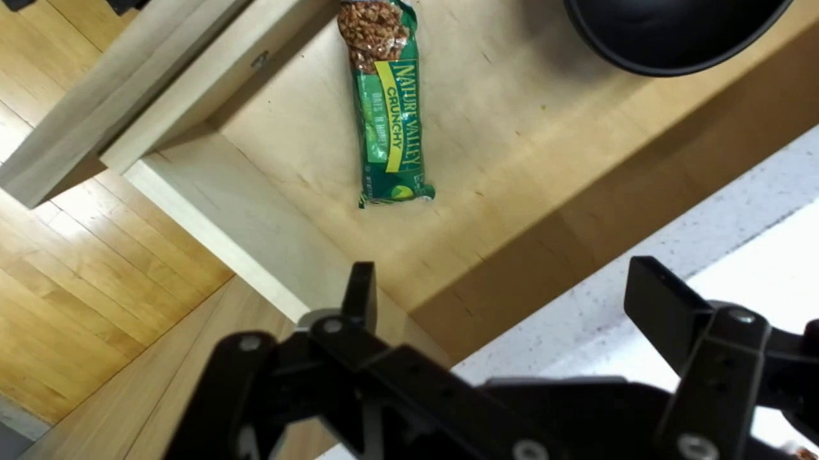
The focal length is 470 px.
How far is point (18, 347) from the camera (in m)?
1.191
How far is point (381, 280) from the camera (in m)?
0.353
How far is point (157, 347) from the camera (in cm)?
103.7
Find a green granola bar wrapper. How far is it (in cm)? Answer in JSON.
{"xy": [376, 21], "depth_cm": 26.3}
